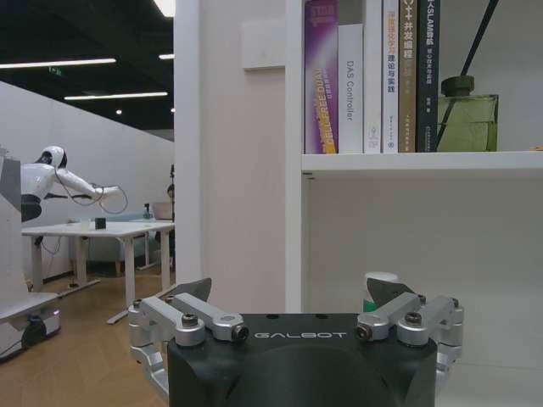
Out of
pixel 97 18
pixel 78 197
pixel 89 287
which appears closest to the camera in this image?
pixel 78 197

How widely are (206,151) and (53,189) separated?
2990 mm

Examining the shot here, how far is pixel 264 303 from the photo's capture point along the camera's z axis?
2.108 feet

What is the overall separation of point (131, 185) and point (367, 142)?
207.10 inches

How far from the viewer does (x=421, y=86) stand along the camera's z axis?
1.306 ft

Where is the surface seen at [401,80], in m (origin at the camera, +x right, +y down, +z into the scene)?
(0.159, -0.154, 0.402)

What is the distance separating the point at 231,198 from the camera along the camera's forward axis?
2.115 feet

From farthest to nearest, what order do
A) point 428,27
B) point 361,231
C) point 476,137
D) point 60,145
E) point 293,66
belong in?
point 60,145 → point 361,231 → point 476,137 → point 428,27 → point 293,66

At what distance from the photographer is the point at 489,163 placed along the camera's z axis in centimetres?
34.5

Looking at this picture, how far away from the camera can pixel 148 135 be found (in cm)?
565.3

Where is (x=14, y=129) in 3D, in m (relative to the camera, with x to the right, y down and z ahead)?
(-2.570, -0.790, 3.371)

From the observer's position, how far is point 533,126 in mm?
547

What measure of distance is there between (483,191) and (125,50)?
6038 millimetres

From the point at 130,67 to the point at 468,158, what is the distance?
7.012 meters

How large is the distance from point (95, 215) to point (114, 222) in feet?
3.061

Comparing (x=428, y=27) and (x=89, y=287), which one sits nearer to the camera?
(x=428, y=27)

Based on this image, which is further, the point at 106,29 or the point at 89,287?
the point at 106,29

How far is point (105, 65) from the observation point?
629.9 cm

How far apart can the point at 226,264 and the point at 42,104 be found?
4094 mm

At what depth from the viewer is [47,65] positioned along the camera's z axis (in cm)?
597.3

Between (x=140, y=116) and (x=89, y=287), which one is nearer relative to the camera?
(x=89, y=287)

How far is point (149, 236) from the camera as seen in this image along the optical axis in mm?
4560

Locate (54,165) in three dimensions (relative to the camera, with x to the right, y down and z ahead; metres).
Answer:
(-1.635, -0.318, 2.538)
